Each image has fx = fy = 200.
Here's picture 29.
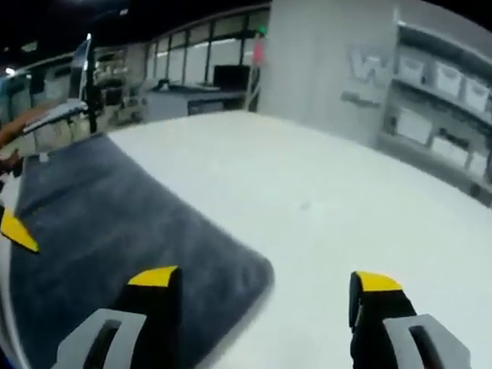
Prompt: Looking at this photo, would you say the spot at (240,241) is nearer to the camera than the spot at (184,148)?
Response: yes

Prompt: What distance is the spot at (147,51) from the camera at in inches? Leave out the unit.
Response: 178.8

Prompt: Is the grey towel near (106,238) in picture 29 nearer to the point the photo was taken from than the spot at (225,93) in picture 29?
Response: yes

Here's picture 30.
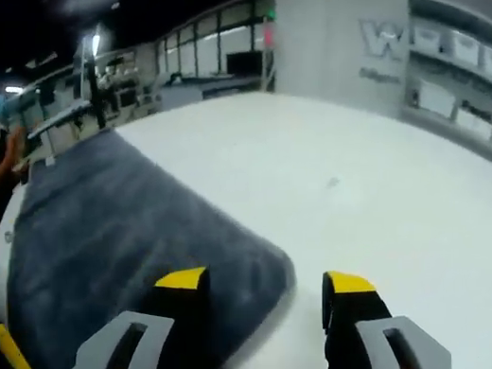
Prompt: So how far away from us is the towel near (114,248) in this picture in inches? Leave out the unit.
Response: 6.3

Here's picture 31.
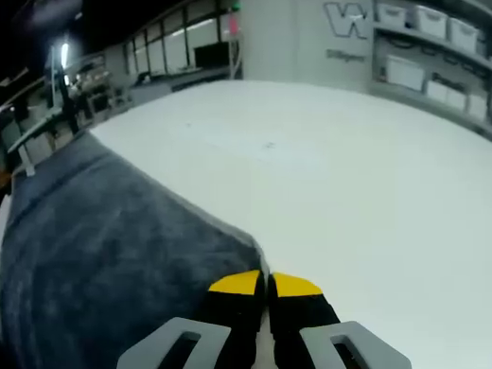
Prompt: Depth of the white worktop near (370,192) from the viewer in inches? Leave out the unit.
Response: 7.2

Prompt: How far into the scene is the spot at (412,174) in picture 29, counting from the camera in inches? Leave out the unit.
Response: 20.5

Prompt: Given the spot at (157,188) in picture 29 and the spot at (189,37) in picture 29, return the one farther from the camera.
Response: spot at (189,37) in picture 29

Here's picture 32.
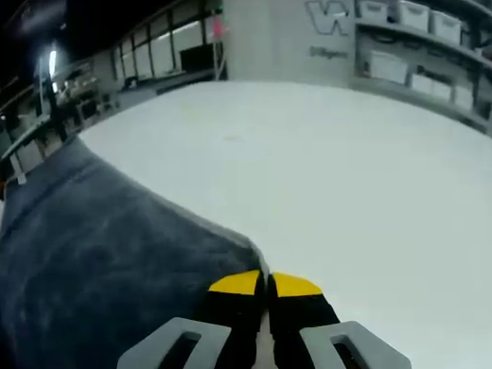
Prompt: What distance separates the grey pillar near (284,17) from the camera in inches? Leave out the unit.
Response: 70.1

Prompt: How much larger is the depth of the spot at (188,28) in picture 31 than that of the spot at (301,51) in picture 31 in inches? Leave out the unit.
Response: 48.1

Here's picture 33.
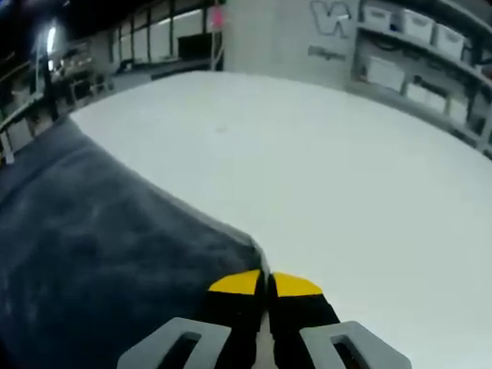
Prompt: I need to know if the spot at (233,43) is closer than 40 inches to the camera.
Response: no

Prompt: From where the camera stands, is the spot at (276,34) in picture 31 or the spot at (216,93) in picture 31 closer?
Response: spot at (216,93) in picture 31

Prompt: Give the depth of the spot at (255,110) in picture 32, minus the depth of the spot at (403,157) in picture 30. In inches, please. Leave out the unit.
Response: 4.1

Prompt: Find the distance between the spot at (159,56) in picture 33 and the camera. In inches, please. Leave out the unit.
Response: 144.7

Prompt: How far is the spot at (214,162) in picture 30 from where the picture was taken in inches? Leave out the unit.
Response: 12.0

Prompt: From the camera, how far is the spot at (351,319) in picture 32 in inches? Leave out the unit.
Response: 3.4

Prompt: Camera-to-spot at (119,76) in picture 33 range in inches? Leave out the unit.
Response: 76.4

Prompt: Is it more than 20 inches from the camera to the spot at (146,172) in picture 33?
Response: no

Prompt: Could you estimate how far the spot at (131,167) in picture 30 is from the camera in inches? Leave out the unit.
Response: 12.0

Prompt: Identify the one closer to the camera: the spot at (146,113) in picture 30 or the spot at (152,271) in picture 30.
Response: spot at (152,271) in picture 30

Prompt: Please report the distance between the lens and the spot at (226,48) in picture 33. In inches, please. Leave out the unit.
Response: 89.7

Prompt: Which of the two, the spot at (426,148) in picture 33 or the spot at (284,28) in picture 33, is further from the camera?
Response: spot at (284,28) in picture 33

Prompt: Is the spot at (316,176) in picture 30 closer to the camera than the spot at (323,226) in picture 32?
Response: no

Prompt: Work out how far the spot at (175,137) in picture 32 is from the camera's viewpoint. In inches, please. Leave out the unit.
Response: 13.1

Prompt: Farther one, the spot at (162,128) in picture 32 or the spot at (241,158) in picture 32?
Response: spot at (162,128) in picture 32

